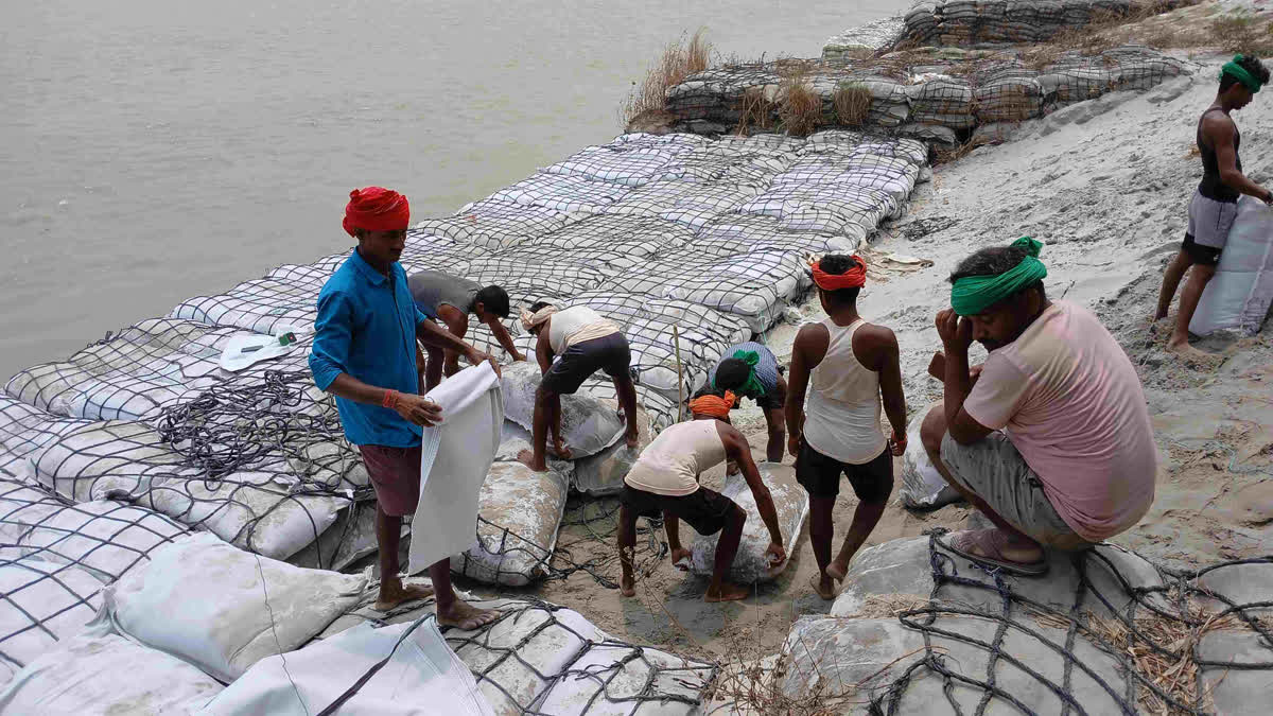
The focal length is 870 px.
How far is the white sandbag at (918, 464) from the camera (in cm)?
345.1
